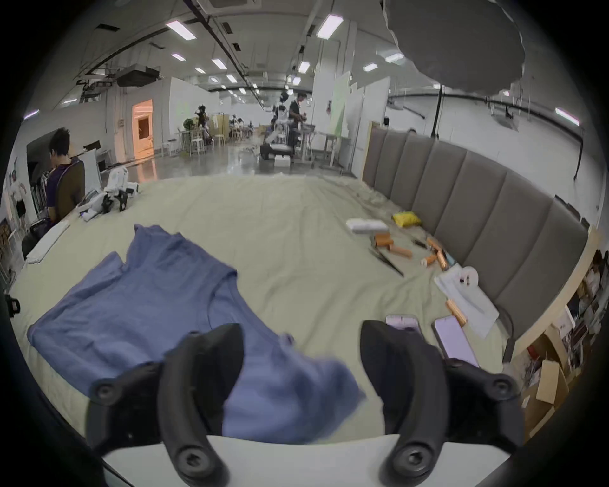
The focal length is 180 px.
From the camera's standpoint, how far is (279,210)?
58.8 centimetres

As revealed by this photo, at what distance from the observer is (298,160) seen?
3.56m

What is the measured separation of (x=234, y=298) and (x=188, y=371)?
0.28 metres

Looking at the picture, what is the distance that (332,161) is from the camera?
3.52 meters

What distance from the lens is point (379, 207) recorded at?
2.328ft

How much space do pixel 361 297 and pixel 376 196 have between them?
0.65m

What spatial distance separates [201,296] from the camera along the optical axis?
283mm

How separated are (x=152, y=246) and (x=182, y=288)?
0.598 ft

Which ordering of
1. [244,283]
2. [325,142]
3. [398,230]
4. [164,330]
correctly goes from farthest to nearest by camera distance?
1. [325,142]
2. [398,230]
3. [244,283]
4. [164,330]

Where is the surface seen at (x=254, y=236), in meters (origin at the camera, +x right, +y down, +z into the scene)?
(-0.131, -0.020, 0.456)

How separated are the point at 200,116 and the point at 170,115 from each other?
114.3cm

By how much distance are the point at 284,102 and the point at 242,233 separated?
3.98m

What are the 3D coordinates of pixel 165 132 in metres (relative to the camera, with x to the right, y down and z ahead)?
(-4.707, -3.774, 4.083)

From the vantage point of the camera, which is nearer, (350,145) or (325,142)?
(350,145)

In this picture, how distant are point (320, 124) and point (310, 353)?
580.4 cm

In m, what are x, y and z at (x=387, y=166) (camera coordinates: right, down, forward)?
(0.411, -0.386, 0.781)

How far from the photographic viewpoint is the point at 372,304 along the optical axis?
32.3 centimetres

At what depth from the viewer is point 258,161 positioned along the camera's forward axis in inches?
137.58

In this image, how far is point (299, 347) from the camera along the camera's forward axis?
9.59 inches

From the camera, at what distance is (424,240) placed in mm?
547

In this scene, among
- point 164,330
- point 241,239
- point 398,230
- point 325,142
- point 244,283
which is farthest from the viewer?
point 325,142

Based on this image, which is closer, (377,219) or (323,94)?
(377,219)

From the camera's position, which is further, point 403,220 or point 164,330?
point 403,220
